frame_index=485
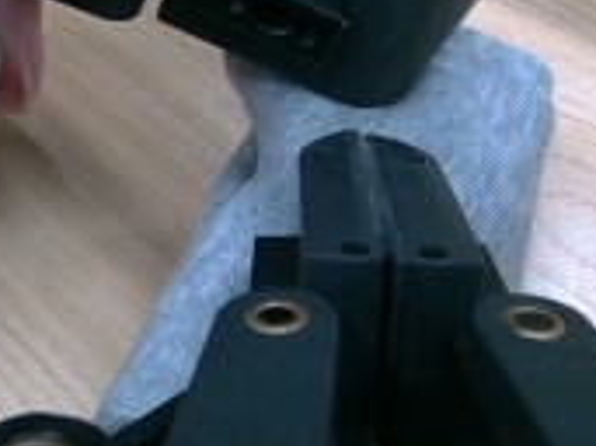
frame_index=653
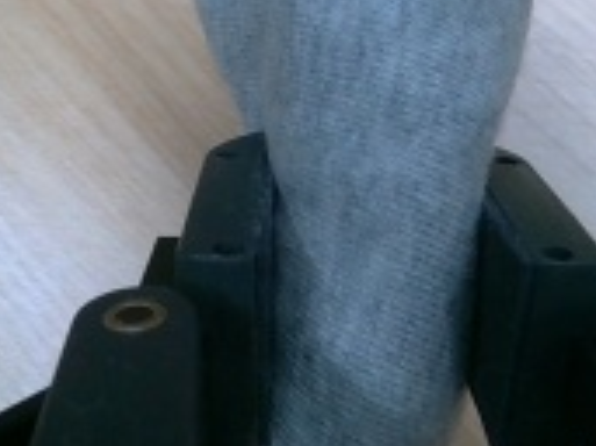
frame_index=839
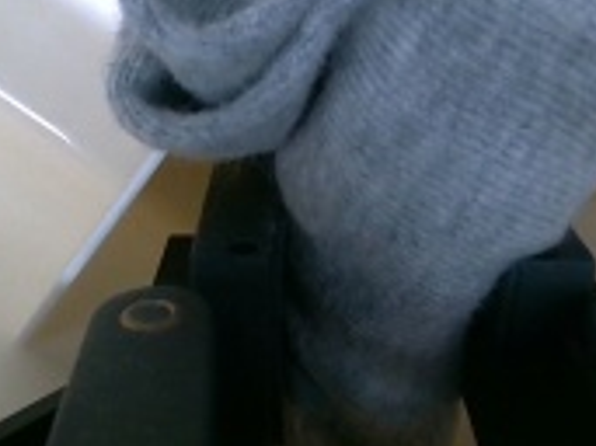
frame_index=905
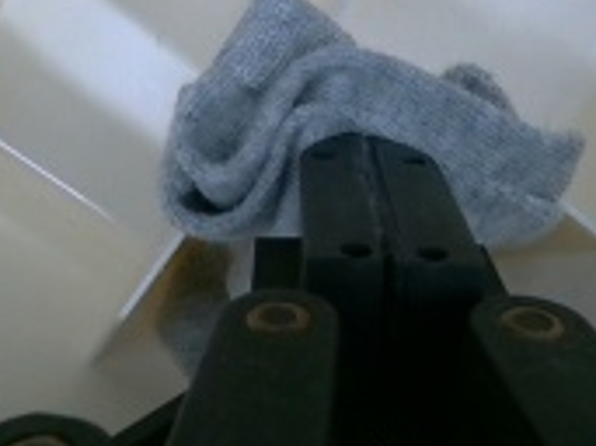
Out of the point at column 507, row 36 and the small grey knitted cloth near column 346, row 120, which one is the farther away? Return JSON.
{"answer": "point at column 507, row 36"}

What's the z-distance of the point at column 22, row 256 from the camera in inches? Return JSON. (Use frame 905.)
{"answer_in": 5.5}

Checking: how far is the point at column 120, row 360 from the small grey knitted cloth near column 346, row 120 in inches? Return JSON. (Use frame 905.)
{"answer_in": 2.3}

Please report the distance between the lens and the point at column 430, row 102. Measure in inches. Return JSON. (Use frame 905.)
{"answer_in": 3.9}

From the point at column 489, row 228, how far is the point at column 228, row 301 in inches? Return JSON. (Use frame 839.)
{"answer_in": 1.0}

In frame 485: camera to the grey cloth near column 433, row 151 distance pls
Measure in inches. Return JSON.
{"answer_in": 3.7}

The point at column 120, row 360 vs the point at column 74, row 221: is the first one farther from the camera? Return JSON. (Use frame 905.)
{"answer": false}

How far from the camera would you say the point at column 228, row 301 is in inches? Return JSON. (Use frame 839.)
{"answer_in": 3.0}

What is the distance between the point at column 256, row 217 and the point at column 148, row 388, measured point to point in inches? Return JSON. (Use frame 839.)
{"answer_in": 1.0}

